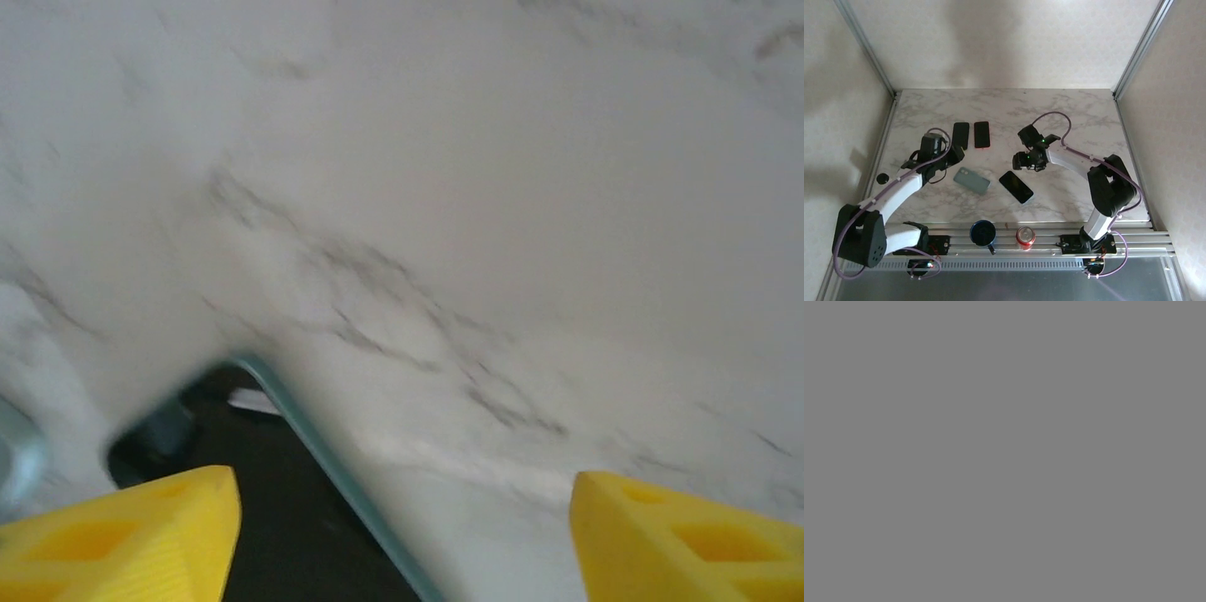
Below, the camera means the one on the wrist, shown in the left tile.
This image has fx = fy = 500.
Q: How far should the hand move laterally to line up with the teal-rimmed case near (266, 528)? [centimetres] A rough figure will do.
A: Left 4 centimetres
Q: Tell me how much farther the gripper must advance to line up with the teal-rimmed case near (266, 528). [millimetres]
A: 41 millimetres
